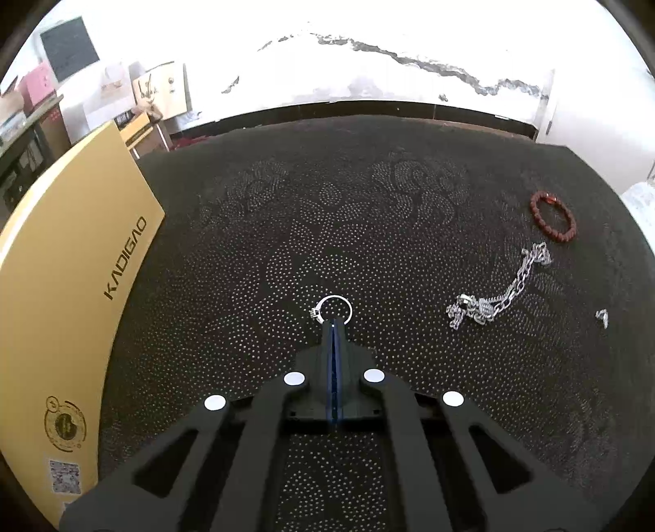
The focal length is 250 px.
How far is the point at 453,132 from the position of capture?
25.1 cm

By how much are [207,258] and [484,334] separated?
7.28 inches

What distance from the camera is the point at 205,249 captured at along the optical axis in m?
0.170

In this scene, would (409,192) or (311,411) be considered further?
(409,192)

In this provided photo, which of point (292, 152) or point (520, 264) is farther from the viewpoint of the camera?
point (292, 152)

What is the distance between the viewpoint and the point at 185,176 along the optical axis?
236mm

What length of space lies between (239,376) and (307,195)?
139 millimetres

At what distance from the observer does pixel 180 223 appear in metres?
0.191

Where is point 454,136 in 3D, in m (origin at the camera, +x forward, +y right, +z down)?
(0.244, 0.150, -0.154)

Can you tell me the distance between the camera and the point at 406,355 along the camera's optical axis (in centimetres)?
11.8

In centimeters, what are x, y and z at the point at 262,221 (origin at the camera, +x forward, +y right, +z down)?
(18.0, -4.9, -3.3)

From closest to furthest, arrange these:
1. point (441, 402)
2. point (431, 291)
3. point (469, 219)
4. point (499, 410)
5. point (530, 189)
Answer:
point (441, 402), point (499, 410), point (431, 291), point (469, 219), point (530, 189)

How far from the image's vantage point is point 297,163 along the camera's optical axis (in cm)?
22.1

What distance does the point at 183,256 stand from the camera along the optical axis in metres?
0.167

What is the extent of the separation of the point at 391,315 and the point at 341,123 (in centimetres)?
24.3

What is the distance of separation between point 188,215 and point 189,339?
118 mm

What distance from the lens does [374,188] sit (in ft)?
0.628

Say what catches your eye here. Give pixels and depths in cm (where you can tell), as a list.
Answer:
- silver ring (334,309)
- dark patterned table (369,229): 16.7 cm
- yellow box (78,295)
- red bead bracelet (554,221)
- silver chain (499,301)
- small silver pendant (603,317)
